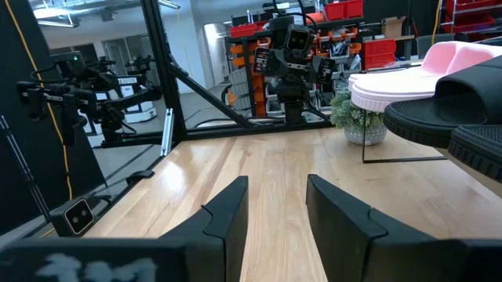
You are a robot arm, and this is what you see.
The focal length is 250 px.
- For alignment with the textured footbed at 474,147, would you move the gripper left or right?
- Right.
- For alignment with the pink slide at 382,88, would you move the gripper left or right?
- Right.
- How far must you still advance to be level with the textured footbed at 474,147?
- 0.043m.
- how far ahead along the gripper direction is the pink slide at 382,88
- 0.206m.
- In the tool frame, what's the up-or-down component of the offset to the pink slide at 382,88 from the tool axis?
- Up 0.010m.
